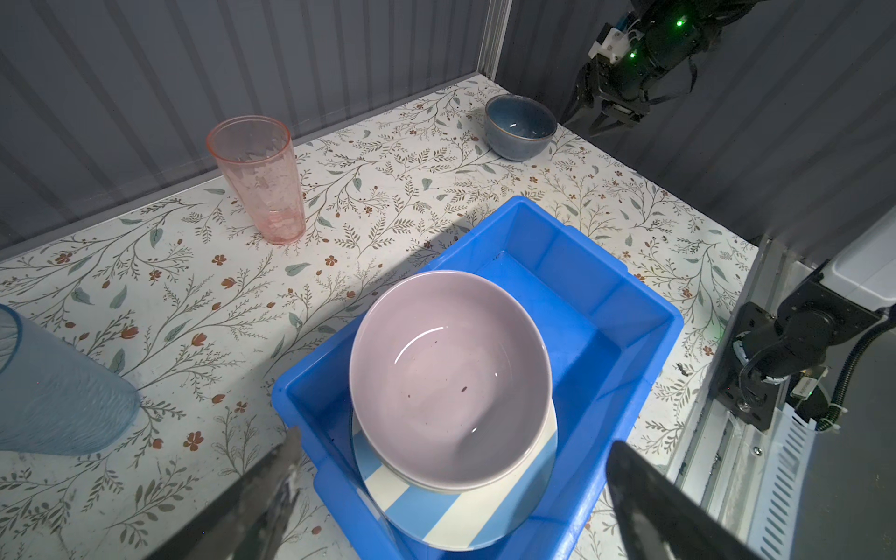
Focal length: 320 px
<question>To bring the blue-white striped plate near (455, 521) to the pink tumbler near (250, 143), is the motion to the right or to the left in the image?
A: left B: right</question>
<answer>A</answer>
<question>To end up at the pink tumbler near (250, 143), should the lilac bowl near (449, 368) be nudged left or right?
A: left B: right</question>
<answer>A</answer>
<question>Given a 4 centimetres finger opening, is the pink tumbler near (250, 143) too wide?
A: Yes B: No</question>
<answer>A</answer>
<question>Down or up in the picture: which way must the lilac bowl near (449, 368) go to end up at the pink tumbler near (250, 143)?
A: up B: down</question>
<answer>A</answer>
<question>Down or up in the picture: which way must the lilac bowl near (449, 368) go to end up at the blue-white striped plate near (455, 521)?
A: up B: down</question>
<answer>B</answer>
